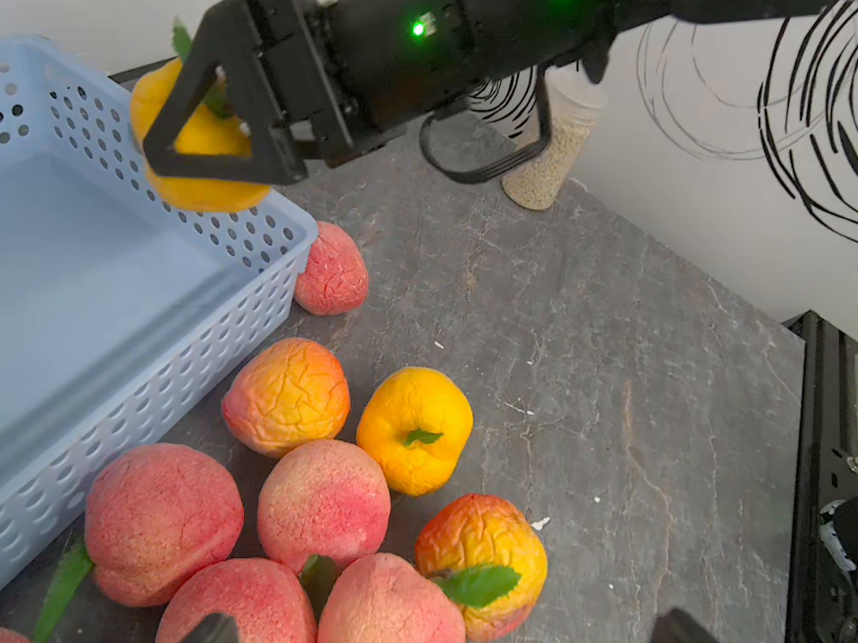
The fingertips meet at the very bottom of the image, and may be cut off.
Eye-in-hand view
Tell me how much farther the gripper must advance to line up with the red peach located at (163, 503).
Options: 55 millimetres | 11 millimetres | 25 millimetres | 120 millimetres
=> 120 millimetres
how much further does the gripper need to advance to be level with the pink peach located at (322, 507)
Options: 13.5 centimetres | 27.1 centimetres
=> 13.5 centimetres
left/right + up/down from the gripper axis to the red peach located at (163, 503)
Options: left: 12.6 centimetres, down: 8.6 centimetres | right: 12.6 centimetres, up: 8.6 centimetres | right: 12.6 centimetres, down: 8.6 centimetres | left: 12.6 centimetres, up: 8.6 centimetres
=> left: 12.6 centimetres, down: 8.6 centimetres
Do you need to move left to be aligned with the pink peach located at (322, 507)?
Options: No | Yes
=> Yes
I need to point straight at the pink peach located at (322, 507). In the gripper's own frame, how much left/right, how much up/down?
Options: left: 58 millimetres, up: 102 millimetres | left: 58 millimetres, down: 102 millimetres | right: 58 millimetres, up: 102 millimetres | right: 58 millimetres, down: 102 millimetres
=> left: 58 millimetres, down: 102 millimetres
